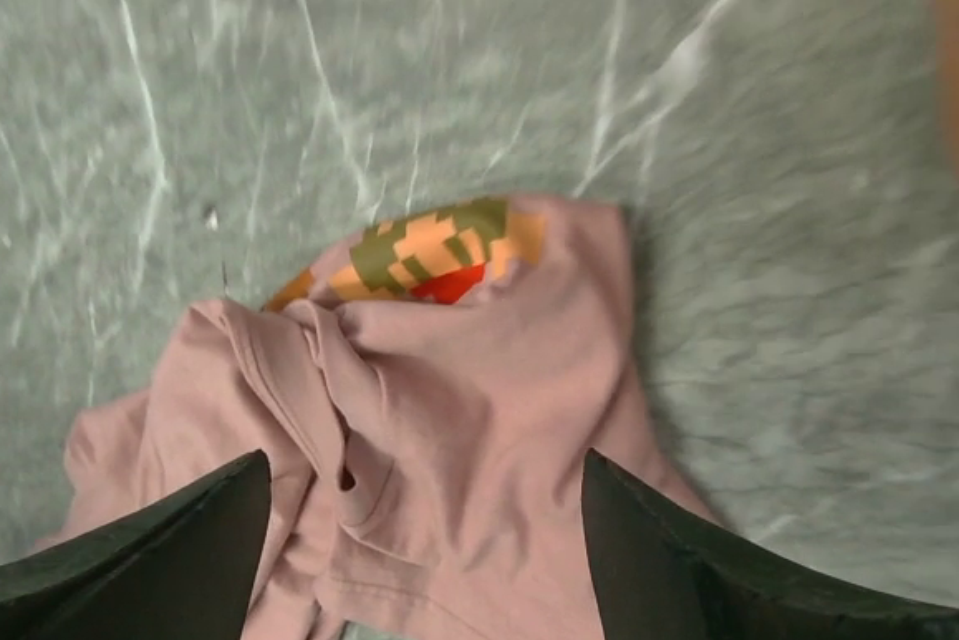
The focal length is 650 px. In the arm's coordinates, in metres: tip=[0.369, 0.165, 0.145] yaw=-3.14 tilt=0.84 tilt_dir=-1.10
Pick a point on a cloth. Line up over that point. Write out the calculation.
Cloth: pixel (426, 385)
Going straight down, the gripper lands at: (561, 404)
Offset right in the image ~ -0.049 m
Offset up in the image ~ 0.006 m
Image right, in the arm's axes = (cos(yaw), sin(yaw)) = (cos(-3.14), sin(-3.14)) = (-1.000, -0.002)
Image up, in the arm's axes = (-sin(yaw), cos(yaw)) = (0.002, -1.000)
Move = offset right * image right + offset up * image up = -0.049 * (-1.000, -0.002) + 0.006 * (0.002, -1.000) = (0.049, -0.006) m
New position = tip + move = (0.369, 0.165) + (0.049, -0.006) = (0.418, 0.159) m
Distance to move = sqrt(0.049**2 + (-0.006)**2) = 0.049 m
Lined up already (within 0.02 m)? 0.049 >= 0.02, so no
